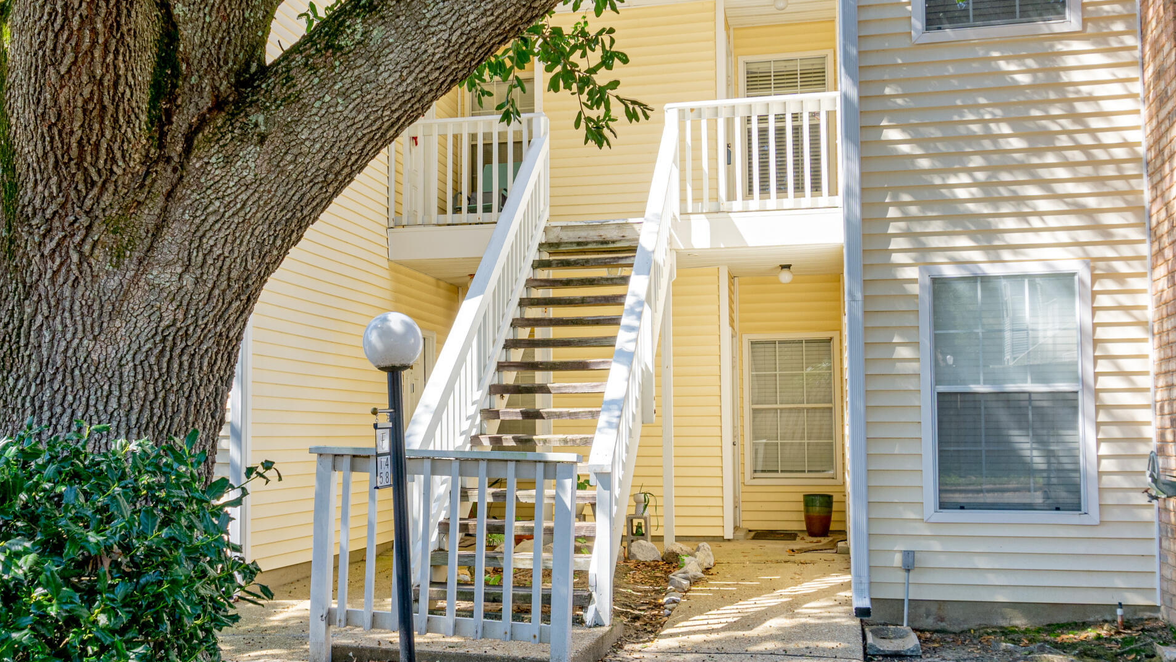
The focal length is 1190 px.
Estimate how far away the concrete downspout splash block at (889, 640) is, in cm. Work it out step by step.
Opposite edges: (865, 641), (919, 641)
True span: about 32.8 cm
Apparent span = 919 - 865 = 54 px
Depth = focal length * true span / apparent span = 1190 * 32.8 / 54 = 722.8 cm
